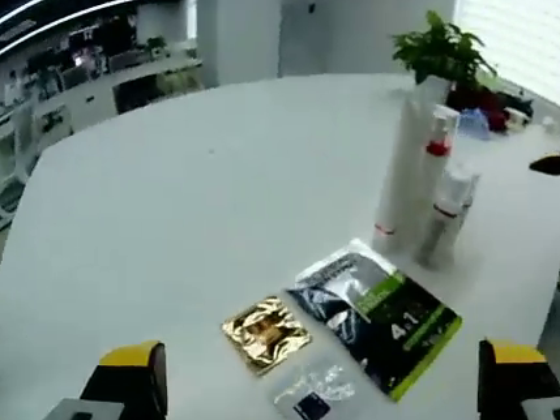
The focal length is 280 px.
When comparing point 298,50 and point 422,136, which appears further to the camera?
point 298,50

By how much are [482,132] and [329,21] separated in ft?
8.486

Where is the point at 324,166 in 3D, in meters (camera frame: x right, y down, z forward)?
(0.076, -0.077, 0.474)

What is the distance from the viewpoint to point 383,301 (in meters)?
0.249

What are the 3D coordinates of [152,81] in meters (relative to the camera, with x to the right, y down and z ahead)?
(-1.491, -1.464, 2.667)

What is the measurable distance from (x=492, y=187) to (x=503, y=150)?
318mm

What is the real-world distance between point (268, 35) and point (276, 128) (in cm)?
248.5

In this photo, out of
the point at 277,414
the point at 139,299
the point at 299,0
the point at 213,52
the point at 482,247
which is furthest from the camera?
the point at 299,0

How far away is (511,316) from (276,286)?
0.274 meters

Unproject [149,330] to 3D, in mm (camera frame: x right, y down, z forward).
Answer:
(-133, 115, 232)

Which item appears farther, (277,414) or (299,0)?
(299,0)

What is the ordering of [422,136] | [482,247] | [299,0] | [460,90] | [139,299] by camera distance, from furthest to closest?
[299,0], [460,90], [482,247], [139,299], [422,136]

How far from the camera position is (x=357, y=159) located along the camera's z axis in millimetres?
498

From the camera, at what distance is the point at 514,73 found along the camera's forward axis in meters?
1.332

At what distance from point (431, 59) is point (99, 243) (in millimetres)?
1002

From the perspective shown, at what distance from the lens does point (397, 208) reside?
0.267 metres

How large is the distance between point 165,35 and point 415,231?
561.6 cm

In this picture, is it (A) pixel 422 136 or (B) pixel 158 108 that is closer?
(A) pixel 422 136

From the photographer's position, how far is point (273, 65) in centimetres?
276.0

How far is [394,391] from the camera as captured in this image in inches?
6.96

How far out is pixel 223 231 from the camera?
0.345 meters

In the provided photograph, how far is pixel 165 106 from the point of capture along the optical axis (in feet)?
2.826

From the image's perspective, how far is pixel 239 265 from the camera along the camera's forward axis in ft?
0.983
